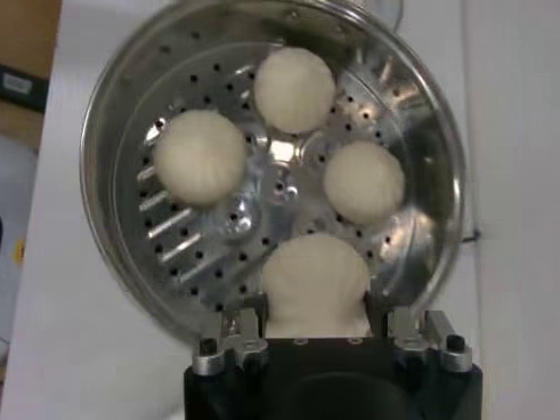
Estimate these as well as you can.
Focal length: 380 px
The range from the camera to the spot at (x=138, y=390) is 43 cm.
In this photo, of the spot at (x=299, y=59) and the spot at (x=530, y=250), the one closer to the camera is the spot at (x=299, y=59).
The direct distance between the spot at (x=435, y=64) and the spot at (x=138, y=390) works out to 62 cm.
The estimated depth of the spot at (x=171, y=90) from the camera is 35 cm.
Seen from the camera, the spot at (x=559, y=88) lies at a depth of 45 cm.
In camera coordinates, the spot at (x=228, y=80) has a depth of 36 cm.
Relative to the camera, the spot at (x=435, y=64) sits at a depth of 59 cm.
